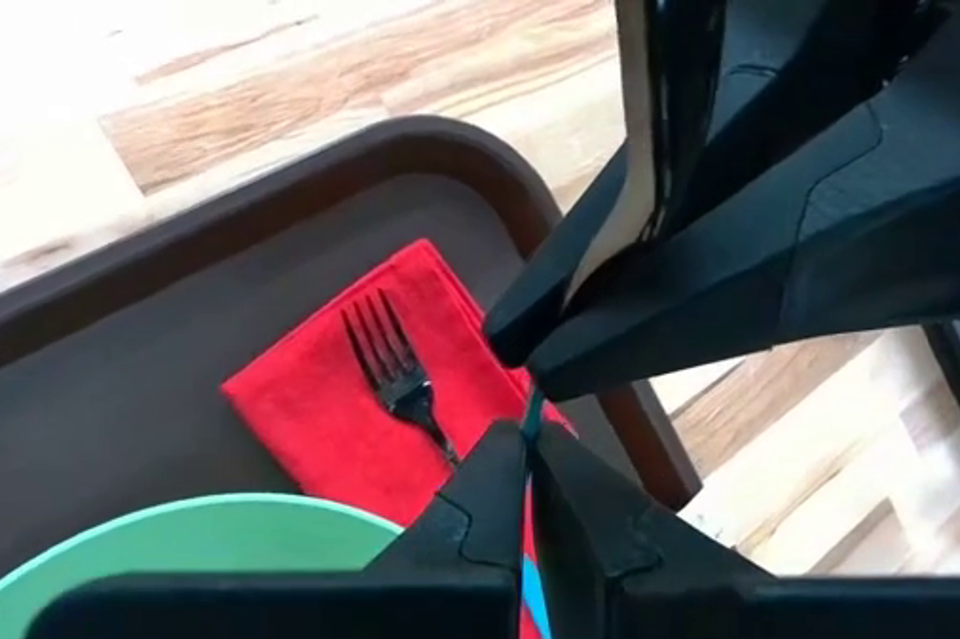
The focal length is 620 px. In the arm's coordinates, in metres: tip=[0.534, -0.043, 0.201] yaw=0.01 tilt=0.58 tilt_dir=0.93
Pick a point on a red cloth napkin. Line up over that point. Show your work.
Red cloth napkin: at (361, 457)
Where the gripper would land: (352, 428)
Offset right in the image ≈ 0.004 m
Offset up in the image ≈ -0.013 m
Image right, in the arm's axes = (cos(yaw), sin(yaw)) = (cos(0.01), sin(0.01)) = (1.000, 0.010)
Image up, in the arm's axes = (-sin(yaw), cos(yaw)) = (-0.010, 1.000)
Move = offset right × image right + offset up × image up = 0.004 × (1.000, 0.010) + (-0.013) × (-0.010, 1.000) = (0.004, -0.013) m
Goal = tip + move = (0.534, -0.043) + (0.004, -0.013) = (0.538, -0.056) m
Length of the move = √(0.004² + (-0.013)²) = 0.014 m
Lined up already (within 0.02 m)? 0.014 < 0.02, so yes
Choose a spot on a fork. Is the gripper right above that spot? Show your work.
Fork: at (393, 372)
Where the gripper would land: (352, 428)
Offset right in the image ≈ 0.018 m
Offset up in the image ≈ 0.026 m
Image right, in the arm's axes = (cos(yaw), sin(yaw)) = (cos(0.01), sin(0.01)) = (1.000, 0.010)
Image up, in the arm's axes = (-sin(yaw), cos(yaw)) = (-0.010, 1.000)
Move = offset right × image right + offset up × image up = 0.018 × (1.000, 0.010) + 0.026 × (-0.010, 1.000) = (0.018, 0.026) m
Goal = tip + move = (0.534, -0.043) + (0.018, 0.026) = (0.552, -0.017) m
Length of the move = √(0.018² + 0.026²) = 0.032 m
Lined up (within 0.02 m)? 0.032 ≥ 0.02, so no
